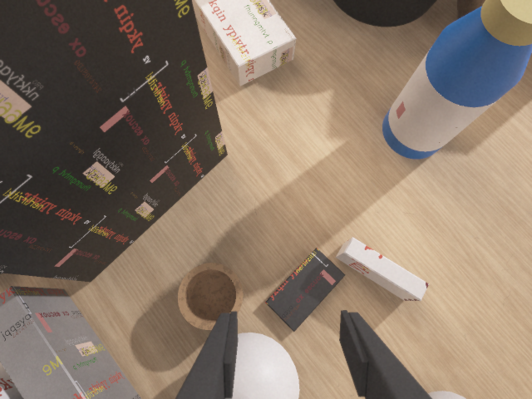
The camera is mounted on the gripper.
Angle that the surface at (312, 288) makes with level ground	0 deg
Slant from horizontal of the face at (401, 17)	79 deg
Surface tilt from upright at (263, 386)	68 deg
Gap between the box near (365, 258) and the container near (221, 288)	6.6 cm
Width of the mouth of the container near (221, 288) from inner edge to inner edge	3.1 cm
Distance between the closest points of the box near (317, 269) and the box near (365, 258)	0.5 cm
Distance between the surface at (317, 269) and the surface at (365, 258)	3.4 cm
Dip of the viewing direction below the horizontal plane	75 deg
